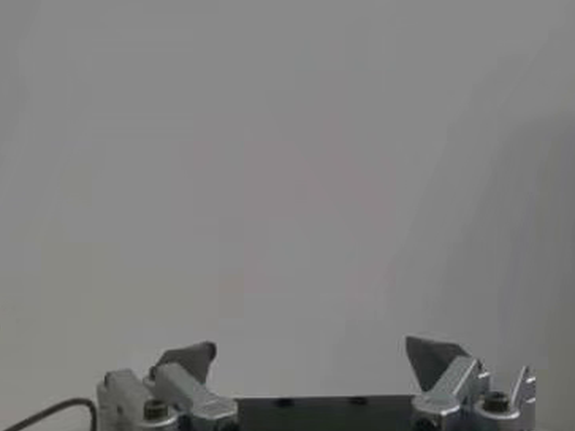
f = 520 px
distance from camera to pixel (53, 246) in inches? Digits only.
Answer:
22.3
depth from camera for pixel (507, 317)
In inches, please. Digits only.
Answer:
23.6
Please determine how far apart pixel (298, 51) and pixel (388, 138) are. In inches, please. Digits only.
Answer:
5.5
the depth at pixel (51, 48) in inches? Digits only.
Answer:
22.8
